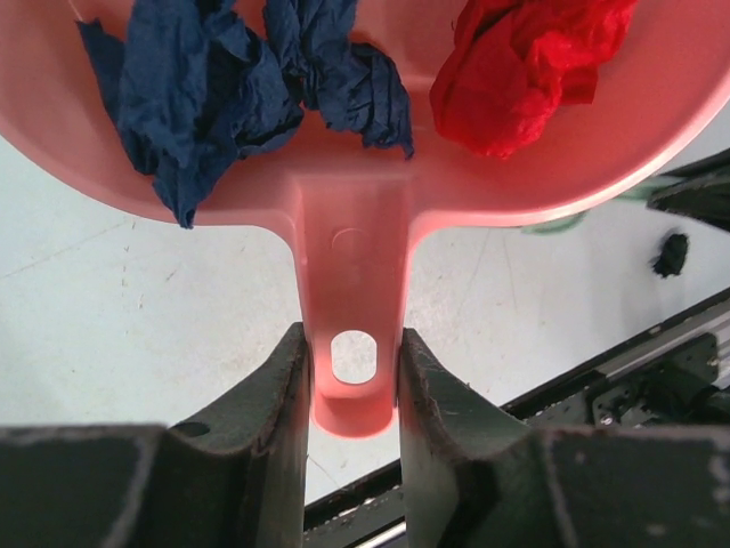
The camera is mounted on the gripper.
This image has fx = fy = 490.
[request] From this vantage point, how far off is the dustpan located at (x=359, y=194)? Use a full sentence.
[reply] The camera sees the dustpan located at (x=359, y=194) at a depth of 11 centimetres.
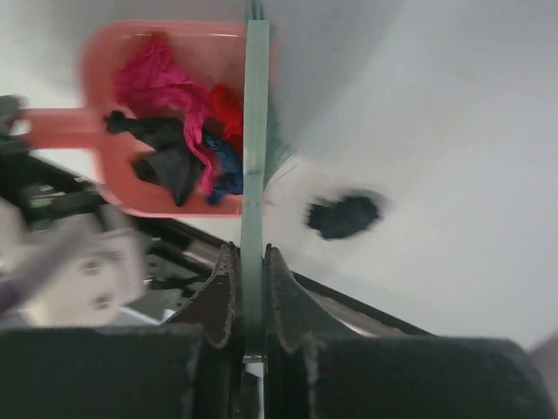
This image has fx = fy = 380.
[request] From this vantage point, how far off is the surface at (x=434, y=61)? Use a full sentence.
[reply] The camera sees the surface at (x=434, y=61) at a depth of 24 centimetres.
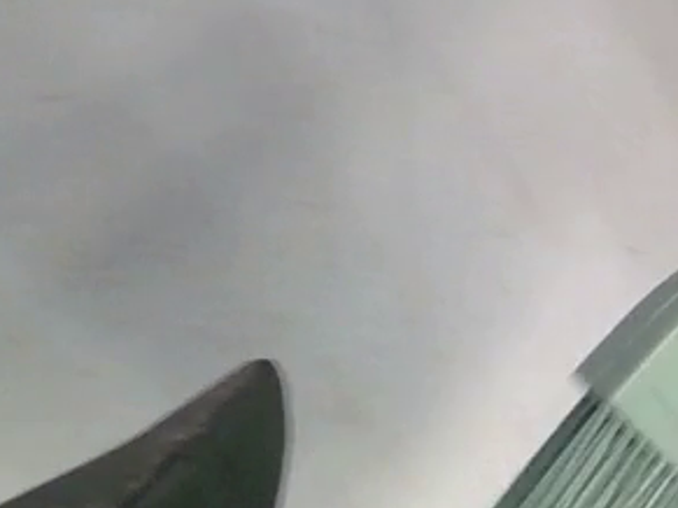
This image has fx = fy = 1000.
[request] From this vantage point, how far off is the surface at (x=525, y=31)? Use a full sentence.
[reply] The camera sees the surface at (x=525, y=31) at a depth of 40 centimetres.
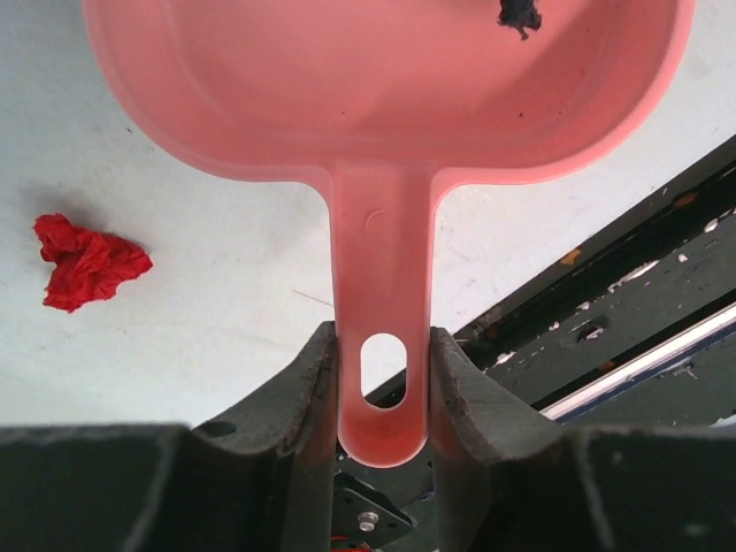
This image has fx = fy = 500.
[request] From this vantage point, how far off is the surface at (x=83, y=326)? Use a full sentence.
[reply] The camera sees the surface at (x=83, y=326) at a depth of 26 centimetres.
